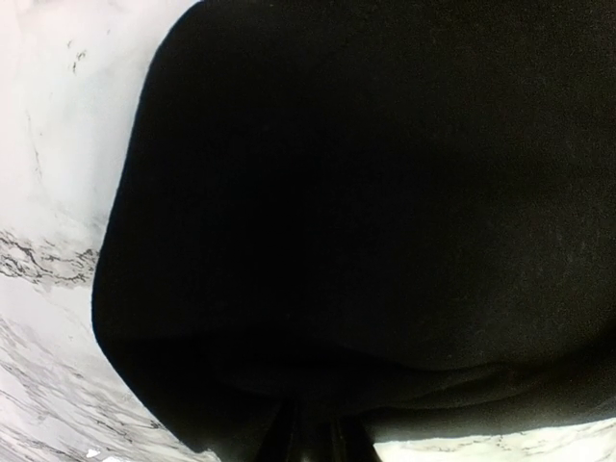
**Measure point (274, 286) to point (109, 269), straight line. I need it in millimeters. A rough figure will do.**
44

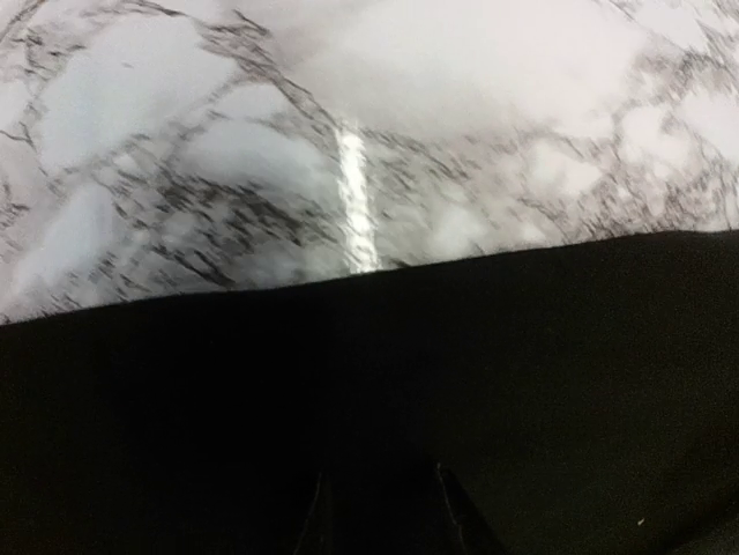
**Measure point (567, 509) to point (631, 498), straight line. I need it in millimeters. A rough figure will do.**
39

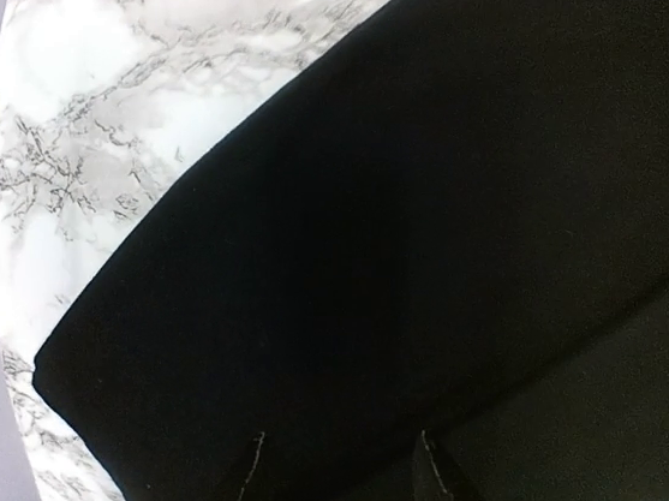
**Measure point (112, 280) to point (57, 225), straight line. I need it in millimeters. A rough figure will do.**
53

